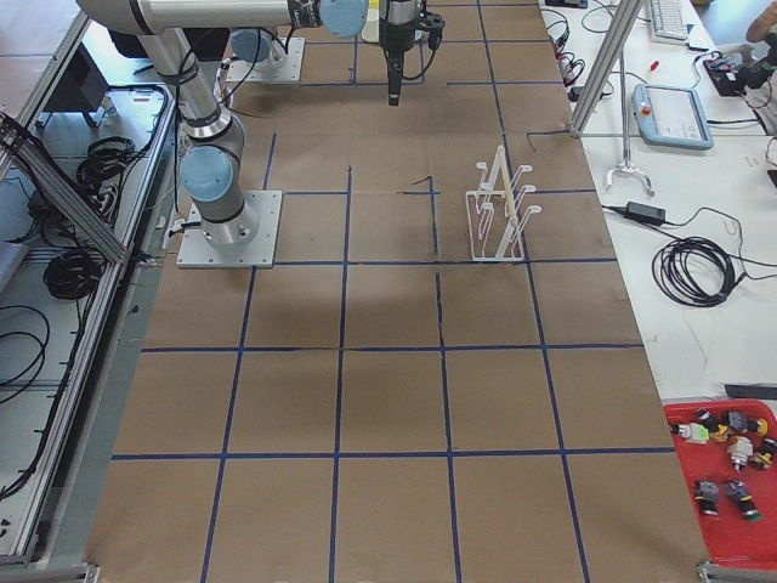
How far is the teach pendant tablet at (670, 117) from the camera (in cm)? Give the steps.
Edge pixels: (634, 117), (707, 117)
Real span: about 24.0 cm
Apparent span = 707 - 634 = 73 px
Focal length: about 450 px
Distance from the camera = focal length * real span / apparent span = 450 * 24.0 / 73 = 147.9 cm
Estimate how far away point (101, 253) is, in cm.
193.1
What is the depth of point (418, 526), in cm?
87.9
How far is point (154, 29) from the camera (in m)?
0.728
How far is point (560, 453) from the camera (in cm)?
94.2
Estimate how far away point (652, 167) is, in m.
1.436
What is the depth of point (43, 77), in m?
1.534
